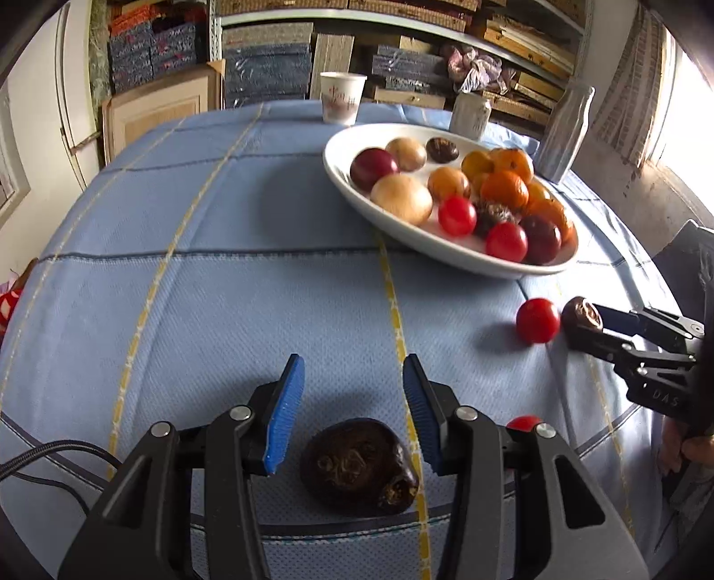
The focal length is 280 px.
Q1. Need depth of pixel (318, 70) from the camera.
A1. The camera is 90.5 cm from pixel (318, 70).

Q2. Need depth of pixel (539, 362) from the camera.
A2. The camera is 14.4 cm from pixel (539, 362).

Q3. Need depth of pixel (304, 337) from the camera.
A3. The camera is 14.3 cm from pixel (304, 337).

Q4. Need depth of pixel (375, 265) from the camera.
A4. The camera is 18.0 cm from pixel (375, 265).

